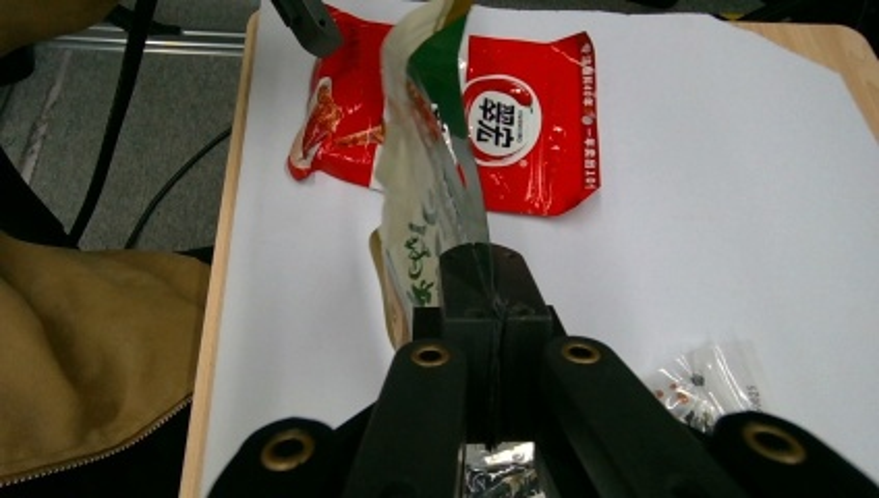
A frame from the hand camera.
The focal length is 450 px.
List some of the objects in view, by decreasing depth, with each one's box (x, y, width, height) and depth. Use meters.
red snack bag: [288, 8, 311, 208], 0.342 m
tan jacket: [0, 232, 209, 254], 0.299 m
clear plastic packet: [645, 342, 120, 92], 0.269 m

